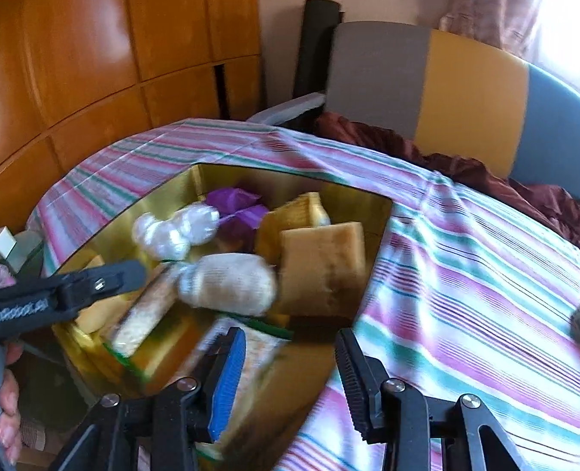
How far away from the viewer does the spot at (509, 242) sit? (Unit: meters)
0.278m.
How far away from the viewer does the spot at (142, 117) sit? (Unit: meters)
0.817m.
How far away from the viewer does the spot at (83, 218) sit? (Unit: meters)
0.368m.
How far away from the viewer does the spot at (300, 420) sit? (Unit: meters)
0.148m.
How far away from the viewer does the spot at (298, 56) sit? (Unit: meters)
0.998m.
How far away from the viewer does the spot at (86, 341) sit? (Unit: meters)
0.189m.
